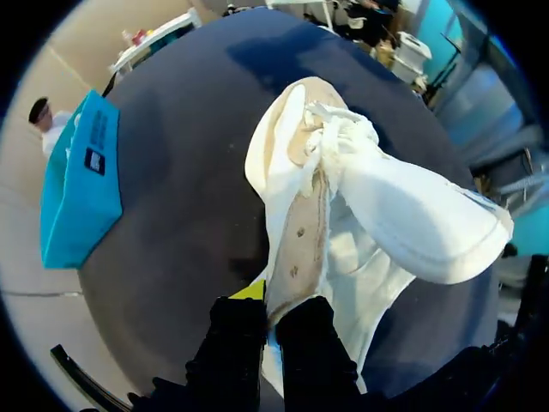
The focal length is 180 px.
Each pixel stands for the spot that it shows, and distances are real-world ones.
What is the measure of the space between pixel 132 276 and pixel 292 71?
0.481 meters

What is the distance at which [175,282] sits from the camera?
8.88 inches

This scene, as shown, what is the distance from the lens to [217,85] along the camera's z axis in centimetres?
28.5

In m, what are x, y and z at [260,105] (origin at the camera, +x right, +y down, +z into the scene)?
(-0.021, -0.172, 0.262)

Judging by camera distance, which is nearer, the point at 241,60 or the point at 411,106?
the point at 411,106

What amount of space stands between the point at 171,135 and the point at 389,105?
40.1 centimetres

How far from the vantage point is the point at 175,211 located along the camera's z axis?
0.245 m

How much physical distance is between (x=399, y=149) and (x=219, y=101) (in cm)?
31.5

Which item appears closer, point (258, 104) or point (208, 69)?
point (258, 104)

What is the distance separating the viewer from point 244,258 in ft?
0.727

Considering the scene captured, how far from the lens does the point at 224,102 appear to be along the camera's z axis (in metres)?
0.273

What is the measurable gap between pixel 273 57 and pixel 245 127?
0.209 m

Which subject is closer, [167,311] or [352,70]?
[167,311]

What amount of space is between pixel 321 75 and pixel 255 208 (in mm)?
274

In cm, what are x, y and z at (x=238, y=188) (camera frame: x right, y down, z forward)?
(-4.6, -2.9, 23.9)

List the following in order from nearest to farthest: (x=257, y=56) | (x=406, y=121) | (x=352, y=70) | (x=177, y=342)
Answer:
(x=177, y=342) < (x=406, y=121) < (x=352, y=70) < (x=257, y=56)

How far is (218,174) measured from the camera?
0.809ft

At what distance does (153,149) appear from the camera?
0.901 ft

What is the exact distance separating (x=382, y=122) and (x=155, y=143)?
40.5cm

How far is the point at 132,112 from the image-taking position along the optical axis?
315 millimetres

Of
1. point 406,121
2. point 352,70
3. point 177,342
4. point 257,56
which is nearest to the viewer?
point 177,342

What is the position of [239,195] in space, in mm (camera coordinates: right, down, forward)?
(-44, -20, 238)

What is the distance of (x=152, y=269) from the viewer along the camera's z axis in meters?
0.234
